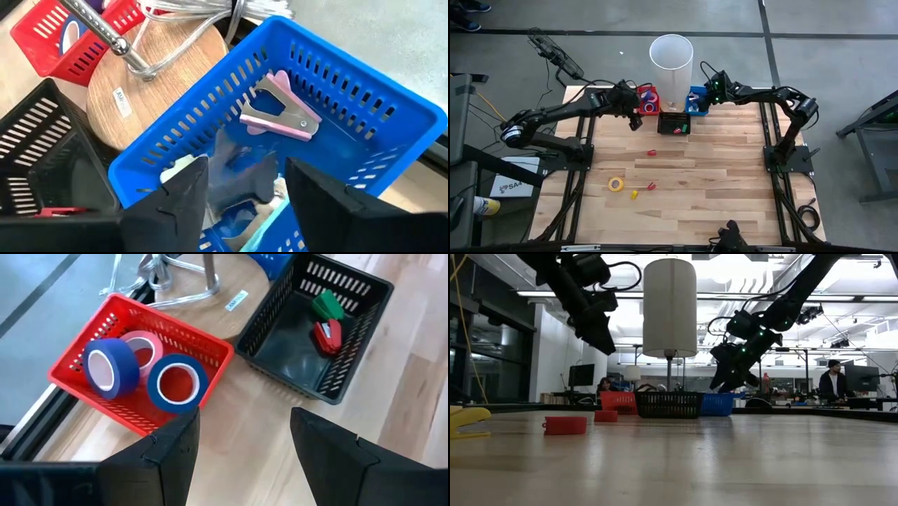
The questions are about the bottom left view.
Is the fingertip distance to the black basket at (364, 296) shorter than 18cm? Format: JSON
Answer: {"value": false}
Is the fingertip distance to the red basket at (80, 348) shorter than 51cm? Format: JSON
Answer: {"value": true}
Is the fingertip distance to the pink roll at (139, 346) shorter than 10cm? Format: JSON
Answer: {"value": false}
